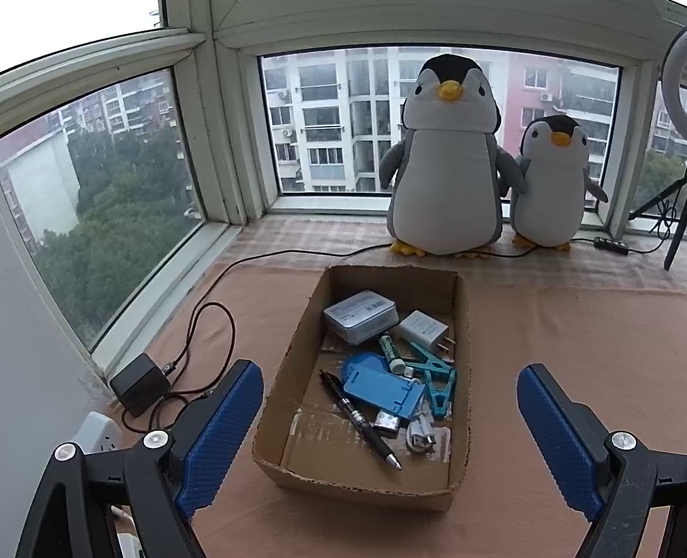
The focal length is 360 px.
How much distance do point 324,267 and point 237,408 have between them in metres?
0.465

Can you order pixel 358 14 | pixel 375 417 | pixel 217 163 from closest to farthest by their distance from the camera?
pixel 375 417
pixel 358 14
pixel 217 163

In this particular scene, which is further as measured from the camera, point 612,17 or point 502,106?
point 502,106

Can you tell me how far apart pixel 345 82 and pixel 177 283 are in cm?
44.0

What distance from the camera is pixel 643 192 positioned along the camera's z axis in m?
0.485

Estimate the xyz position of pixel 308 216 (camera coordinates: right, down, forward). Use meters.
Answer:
(-0.070, -0.121, 0.694)

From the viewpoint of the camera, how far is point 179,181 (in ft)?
1.917

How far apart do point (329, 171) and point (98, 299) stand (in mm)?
472

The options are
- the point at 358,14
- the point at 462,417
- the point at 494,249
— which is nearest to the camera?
the point at 462,417

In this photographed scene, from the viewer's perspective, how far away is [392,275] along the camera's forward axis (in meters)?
0.432

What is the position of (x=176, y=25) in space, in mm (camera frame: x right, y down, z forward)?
(-295, -408, 441)

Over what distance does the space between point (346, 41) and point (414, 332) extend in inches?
17.91

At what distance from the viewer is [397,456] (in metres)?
0.302

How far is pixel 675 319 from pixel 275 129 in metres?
0.764

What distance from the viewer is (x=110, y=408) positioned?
0.364m

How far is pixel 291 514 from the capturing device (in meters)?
0.271

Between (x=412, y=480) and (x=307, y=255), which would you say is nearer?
(x=412, y=480)

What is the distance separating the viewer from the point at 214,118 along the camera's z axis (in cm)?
56.2

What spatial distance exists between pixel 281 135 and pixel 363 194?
0.200 metres

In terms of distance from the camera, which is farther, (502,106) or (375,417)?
(502,106)

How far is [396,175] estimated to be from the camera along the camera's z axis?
0.528 meters

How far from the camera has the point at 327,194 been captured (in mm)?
706

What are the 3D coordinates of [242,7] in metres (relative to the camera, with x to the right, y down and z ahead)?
(-0.178, -0.426, 0.441)
